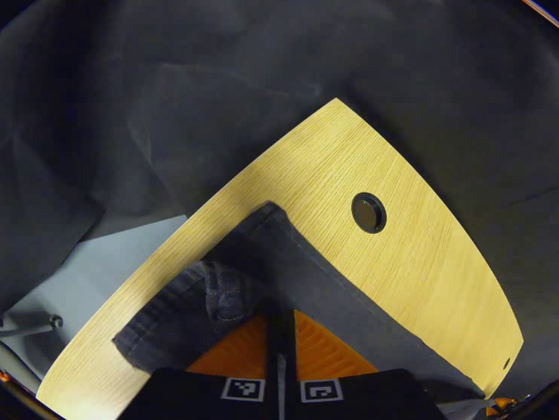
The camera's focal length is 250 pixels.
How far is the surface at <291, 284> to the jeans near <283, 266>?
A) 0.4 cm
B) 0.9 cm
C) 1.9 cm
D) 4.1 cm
C
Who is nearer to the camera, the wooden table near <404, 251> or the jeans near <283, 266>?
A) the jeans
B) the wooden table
A
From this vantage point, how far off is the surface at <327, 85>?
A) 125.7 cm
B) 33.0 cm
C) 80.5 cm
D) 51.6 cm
B
